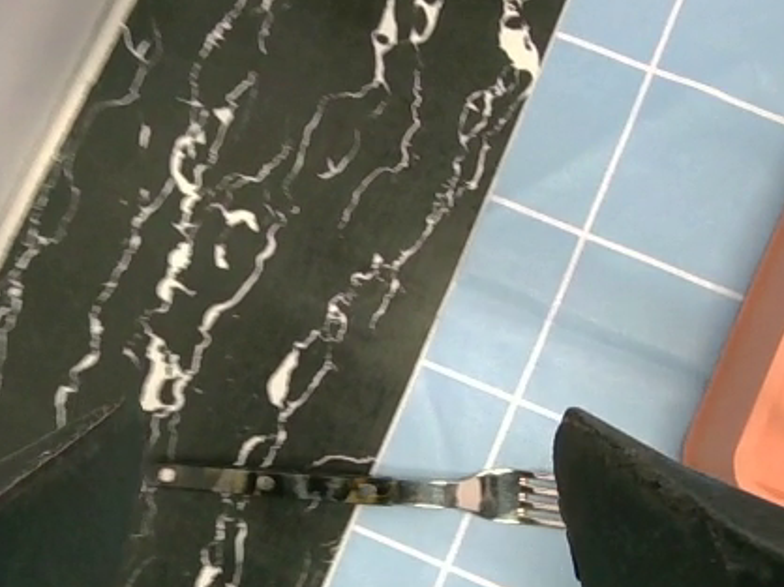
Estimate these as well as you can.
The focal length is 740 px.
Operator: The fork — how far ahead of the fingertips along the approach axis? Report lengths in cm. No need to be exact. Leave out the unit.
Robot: 8
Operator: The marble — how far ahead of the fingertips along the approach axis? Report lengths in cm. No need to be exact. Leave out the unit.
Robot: 17
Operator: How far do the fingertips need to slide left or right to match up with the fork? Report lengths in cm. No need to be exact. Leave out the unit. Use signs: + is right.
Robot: 7
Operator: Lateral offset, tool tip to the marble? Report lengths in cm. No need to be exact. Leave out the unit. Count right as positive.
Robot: -5
